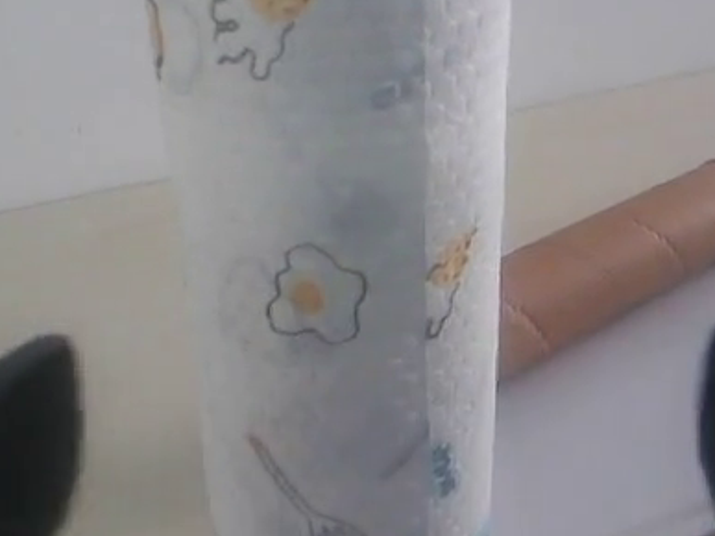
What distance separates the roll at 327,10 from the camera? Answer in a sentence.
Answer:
The estimated depth of the roll at 327,10 from the camera is 16.7 cm.
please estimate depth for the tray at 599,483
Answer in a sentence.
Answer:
From the viewpoint of this photo, the tray is 36.8 cm away.
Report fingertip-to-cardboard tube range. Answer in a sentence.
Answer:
Distance from the claw tips to the cardboard tube is estimated at 33.3 cm.
